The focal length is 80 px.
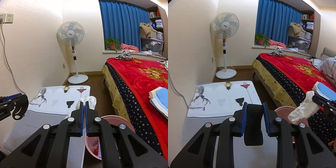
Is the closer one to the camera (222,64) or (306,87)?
(306,87)

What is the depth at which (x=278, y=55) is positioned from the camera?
37.96 inches

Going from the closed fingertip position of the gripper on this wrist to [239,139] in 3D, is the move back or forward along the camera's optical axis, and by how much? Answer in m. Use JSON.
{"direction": "forward", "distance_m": 0.154}

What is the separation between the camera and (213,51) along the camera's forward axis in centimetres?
122.3

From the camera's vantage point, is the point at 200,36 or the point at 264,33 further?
the point at 264,33

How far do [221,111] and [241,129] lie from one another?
0.389m

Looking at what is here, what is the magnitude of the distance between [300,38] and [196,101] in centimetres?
255.5

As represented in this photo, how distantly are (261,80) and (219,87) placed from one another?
607 millimetres

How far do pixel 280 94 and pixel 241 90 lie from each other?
1.048ft

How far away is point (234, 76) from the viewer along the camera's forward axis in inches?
55.50

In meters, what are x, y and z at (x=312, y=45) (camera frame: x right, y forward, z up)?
(1.924, 1.755, 1.249)

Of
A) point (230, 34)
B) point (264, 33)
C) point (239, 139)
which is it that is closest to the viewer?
point (239, 139)

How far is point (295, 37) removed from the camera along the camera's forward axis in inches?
70.79

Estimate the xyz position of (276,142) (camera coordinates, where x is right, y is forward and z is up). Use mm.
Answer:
(107, 275, -261)

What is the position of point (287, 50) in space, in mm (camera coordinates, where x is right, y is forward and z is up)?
(881, 1699, 837)

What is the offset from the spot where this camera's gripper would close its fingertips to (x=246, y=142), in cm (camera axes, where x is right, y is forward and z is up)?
(-1.5, -4.0, -4.6)

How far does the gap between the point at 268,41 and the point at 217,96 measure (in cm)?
195.0

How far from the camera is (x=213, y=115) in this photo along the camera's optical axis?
0.374 metres

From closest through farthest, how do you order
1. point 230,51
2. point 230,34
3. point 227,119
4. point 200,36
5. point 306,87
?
point 227,119 → point 306,87 → point 200,36 → point 230,34 → point 230,51

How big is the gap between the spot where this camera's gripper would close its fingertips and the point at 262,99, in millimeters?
920

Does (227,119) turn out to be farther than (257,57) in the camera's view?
No

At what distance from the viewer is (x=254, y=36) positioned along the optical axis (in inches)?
54.03

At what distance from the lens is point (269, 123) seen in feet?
0.246

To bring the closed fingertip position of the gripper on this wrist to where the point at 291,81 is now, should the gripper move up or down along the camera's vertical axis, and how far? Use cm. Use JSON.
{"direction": "up", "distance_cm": 5.3}

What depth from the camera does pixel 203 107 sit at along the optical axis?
41.0 centimetres

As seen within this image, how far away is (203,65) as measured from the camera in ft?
2.432

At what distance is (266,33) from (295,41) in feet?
2.947
